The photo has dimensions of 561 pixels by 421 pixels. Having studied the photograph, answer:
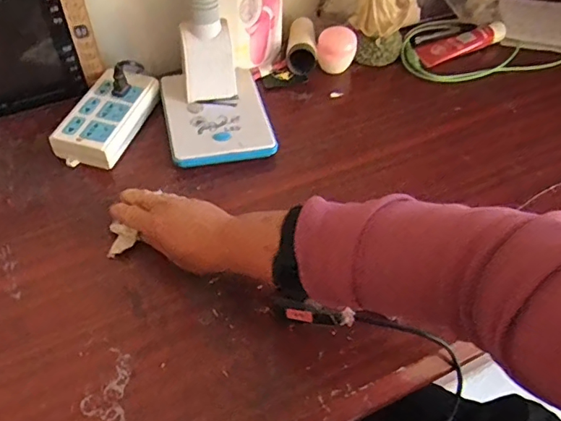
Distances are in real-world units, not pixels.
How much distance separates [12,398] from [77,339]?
0.074 meters

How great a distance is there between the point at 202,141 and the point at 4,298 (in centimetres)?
28.6

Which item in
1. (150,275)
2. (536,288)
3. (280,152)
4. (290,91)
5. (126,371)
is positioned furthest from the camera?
(290,91)

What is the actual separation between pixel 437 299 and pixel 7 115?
604 mm

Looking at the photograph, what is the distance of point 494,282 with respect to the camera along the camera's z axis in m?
0.306

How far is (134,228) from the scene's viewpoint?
0.514 metres

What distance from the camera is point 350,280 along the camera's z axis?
383 mm

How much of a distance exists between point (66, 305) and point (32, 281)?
5.1 centimetres

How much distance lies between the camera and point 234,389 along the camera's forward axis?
1.406ft

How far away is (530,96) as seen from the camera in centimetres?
71.3

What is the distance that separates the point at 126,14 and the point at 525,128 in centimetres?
55.7

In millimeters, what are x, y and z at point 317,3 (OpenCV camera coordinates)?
(57, -325, 844)

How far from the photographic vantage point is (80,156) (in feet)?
1.978

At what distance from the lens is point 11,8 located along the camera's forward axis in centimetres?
88.2

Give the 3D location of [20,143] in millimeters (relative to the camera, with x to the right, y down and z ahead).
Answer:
(-335, -82, 637)

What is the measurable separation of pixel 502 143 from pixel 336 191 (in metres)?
0.227

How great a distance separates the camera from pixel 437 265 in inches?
13.24

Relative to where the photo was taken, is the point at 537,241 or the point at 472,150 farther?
the point at 472,150

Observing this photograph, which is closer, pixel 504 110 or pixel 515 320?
pixel 515 320

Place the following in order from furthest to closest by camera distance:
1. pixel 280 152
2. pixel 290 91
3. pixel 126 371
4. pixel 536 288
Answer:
pixel 290 91 → pixel 280 152 → pixel 126 371 → pixel 536 288

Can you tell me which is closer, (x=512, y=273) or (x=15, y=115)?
(x=512, y=273)

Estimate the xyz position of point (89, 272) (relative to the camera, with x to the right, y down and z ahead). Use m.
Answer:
(-0.201, 0.067, 0.506)

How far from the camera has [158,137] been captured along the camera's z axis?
649mm
